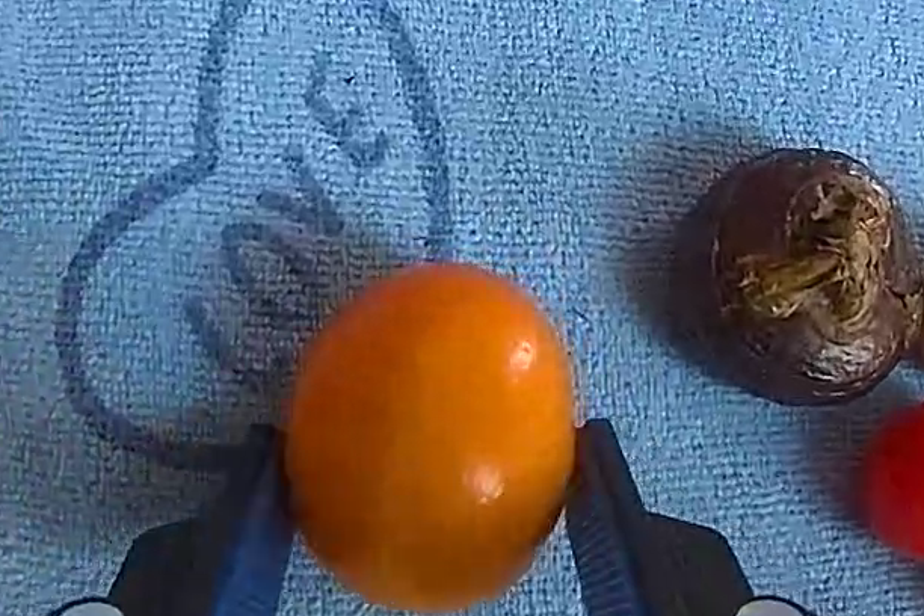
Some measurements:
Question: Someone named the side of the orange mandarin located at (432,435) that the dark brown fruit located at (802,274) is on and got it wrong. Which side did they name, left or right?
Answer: Left

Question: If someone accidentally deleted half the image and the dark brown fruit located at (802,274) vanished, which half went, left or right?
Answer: Right

